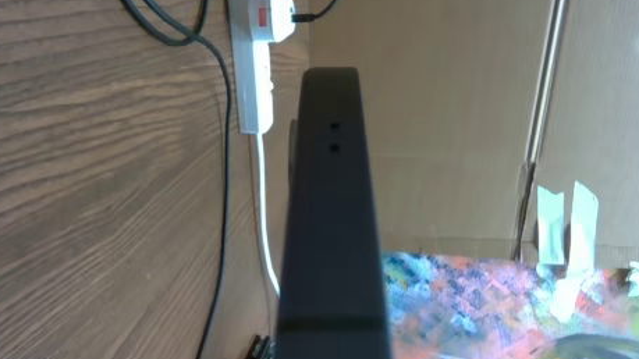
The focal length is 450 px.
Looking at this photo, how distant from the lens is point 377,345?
0.065m

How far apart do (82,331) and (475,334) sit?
94.4 cm

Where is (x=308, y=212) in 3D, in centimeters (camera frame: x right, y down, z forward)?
(-0.2, 0.6, 8.6)

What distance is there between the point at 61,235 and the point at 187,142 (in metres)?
0.159

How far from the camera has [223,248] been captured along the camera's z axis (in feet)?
1.585

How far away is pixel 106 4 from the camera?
28.7 cm

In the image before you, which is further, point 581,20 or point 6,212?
point 581,20

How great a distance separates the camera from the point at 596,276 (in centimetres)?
92.3

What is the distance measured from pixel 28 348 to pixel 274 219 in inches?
17.39

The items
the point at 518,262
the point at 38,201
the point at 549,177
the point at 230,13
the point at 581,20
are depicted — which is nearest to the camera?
the point at 38,201

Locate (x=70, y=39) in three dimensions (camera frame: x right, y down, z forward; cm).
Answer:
(-13.6, -7.6, 25.7)

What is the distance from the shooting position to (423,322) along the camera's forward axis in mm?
1036

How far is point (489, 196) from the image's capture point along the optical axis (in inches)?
35.75

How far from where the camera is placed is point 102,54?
0.283 metres

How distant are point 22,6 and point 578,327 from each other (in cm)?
111.7

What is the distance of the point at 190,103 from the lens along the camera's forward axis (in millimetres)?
401

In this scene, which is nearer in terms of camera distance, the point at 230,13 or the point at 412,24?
the point at 230,13

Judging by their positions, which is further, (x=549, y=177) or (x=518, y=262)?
(x=518, y=262)

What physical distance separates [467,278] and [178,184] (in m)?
0.775

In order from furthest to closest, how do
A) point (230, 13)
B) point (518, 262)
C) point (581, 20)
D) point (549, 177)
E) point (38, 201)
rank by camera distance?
point (518, 262), point (549, 177), point (581, 20), point (230, 13), point (38, 201)

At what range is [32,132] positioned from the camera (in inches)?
9.19

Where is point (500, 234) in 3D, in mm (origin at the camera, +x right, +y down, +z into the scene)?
(381, 116, 929)

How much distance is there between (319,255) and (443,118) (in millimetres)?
841
